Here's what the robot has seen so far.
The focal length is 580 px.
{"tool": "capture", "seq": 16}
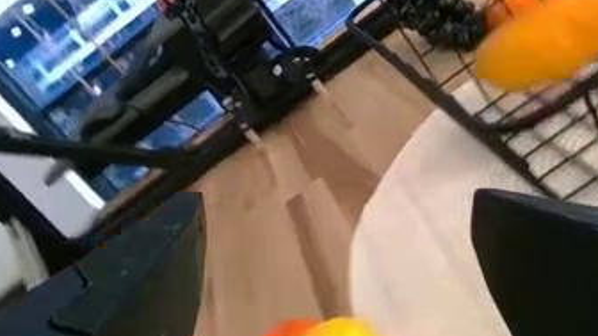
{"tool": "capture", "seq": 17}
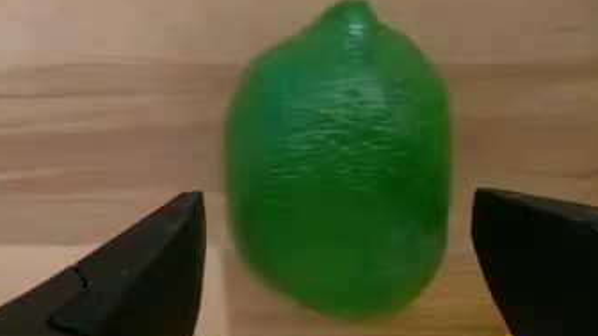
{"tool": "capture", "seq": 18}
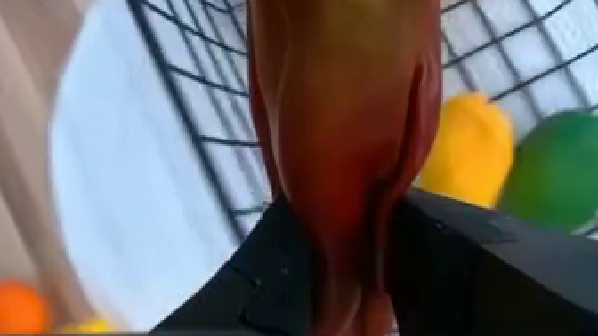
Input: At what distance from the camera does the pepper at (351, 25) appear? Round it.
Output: About 8 centimetres
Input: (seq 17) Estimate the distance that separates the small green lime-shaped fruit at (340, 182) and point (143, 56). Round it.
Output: About 6 centimetres
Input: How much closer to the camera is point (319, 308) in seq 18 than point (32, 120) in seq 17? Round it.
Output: 6 centimetres
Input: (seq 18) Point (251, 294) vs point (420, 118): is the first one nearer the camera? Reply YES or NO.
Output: YES
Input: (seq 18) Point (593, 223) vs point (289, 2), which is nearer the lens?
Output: Point (289, 2)
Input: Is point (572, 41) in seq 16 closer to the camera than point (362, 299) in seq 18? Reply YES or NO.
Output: NO
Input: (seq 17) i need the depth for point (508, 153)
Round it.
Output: About 14 centimetres
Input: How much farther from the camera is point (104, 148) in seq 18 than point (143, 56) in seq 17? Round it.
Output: 18 centimetres
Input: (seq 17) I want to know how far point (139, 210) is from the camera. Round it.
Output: About 16 centimetres
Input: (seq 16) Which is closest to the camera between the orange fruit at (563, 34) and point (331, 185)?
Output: The orange fruit at (563, 34)
